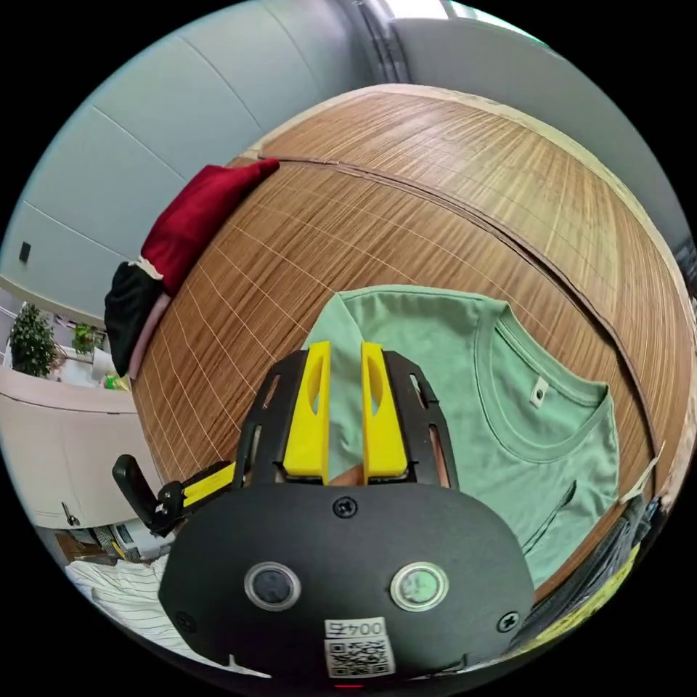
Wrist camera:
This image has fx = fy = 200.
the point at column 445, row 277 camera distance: 9.3 in
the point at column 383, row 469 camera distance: 2.3 in
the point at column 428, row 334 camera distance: 9.1 in
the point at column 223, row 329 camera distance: 12.8 in
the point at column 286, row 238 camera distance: 12.7 in
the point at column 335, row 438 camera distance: 9.3 in
